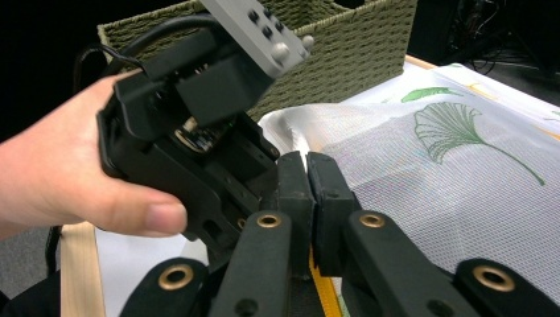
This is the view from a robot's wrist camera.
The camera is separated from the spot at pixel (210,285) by 6.1 cm.
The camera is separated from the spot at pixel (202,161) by 12.9 cm.
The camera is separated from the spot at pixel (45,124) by 14.5 cm.
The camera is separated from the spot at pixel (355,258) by 6.6 cm.
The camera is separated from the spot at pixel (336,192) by 8.0 cm.
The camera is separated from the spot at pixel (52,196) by 13.0 cm.
